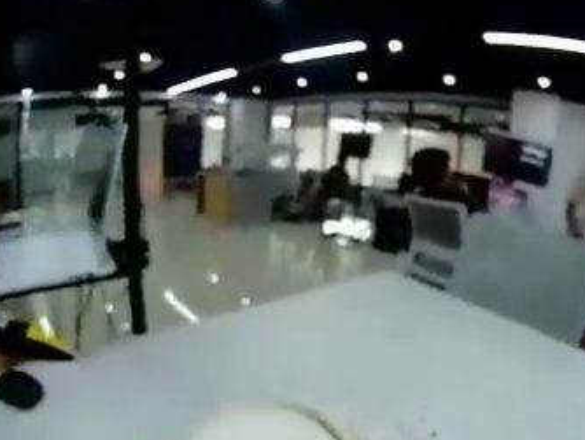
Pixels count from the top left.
| camera-to-spot at 2,421 distance (centimetres) | 34.9 |
| distance the spot at 20,135 to the spot at 14,279 (centimetres) | 589.7 |
| the spot at 286,263 observed depth (centimetres) | 390.8 |
